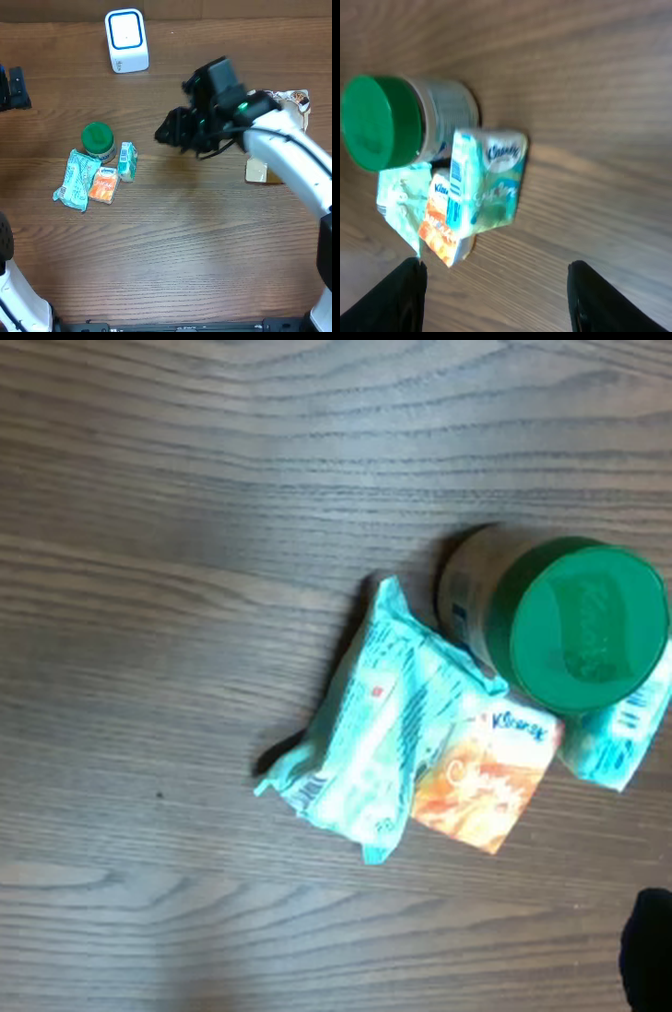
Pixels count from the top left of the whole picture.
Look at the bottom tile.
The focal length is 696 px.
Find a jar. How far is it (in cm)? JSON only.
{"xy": [581, 615], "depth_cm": 25.7}
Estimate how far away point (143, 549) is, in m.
0.311
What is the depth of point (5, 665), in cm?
31.8
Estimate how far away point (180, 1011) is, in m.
0.387
